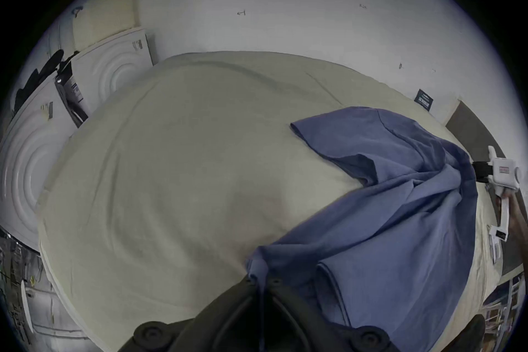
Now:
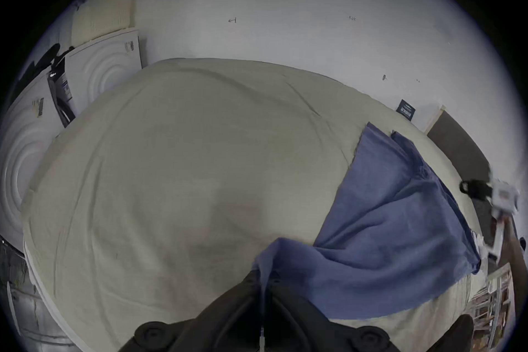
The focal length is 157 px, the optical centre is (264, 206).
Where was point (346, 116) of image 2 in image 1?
[369, 105]
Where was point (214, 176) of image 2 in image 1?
[241, 166]
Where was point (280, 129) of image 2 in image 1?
[306, 117]
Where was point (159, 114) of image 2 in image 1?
[176, 105]
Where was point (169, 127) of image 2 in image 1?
[189, 118]
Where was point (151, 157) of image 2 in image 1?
[171, 148]
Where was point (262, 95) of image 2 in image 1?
[282, 83]
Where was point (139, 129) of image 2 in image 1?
[156, 122]
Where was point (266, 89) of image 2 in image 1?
[285, 78]
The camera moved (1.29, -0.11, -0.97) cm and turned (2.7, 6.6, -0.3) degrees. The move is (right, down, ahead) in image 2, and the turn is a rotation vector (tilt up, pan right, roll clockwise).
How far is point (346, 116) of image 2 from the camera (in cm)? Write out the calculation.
In image 1: (369, 105)
Lens distortion: too large to triangulate
Depth ≈ 31.3 cm
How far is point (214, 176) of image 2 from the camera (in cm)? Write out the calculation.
In image 1: (241, 166)
Lens distortion: small
Without the rotation = (241, 166) rotated by (-2.7, -6.6, 0.3) degrees = (223, 173)
Parallax in x = 223 − 214 = 9 px, too small to triangulate
Depth ≈ 15.7 cm
